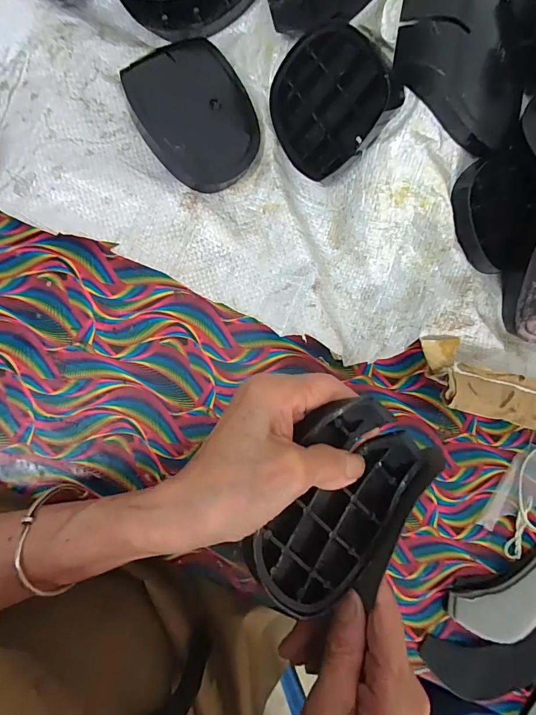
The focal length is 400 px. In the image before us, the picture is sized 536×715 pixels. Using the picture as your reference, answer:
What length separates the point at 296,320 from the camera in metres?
0.292

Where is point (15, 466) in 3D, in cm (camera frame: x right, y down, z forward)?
(-17.6, 7.6, 27.5)

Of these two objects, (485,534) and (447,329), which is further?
(485,534)

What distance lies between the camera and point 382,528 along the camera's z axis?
9.68 inches

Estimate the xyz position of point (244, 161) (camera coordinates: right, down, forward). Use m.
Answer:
(-0.019, -0.157, 0.316)

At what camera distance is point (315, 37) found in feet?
0.953

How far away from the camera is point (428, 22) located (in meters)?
0.241

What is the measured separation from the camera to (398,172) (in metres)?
0.271

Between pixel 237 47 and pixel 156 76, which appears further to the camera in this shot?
pixel 237 47

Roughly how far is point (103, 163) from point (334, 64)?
18.6cm

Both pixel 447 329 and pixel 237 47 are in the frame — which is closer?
pixel 447 329

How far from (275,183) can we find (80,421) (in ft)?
0.771

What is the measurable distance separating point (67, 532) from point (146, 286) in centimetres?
17.6

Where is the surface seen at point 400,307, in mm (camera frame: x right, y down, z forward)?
(99, -37, 295)

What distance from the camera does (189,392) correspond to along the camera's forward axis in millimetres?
297

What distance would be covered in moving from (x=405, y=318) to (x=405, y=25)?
184 mm

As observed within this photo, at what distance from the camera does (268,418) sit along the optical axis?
7.94 inches

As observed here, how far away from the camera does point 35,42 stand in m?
0.291

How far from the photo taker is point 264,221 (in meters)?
0.318

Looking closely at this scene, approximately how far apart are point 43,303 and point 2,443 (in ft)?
0.339

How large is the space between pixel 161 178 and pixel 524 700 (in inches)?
19.35
